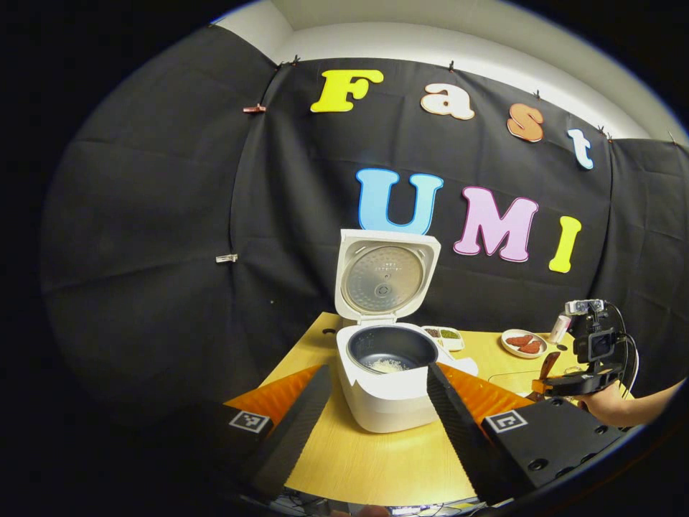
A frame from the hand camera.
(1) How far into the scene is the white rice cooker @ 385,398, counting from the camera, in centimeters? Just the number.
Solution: 27.6
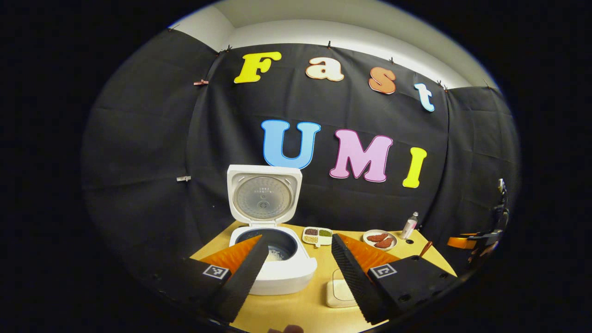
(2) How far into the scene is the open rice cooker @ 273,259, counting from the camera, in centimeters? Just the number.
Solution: 45.7
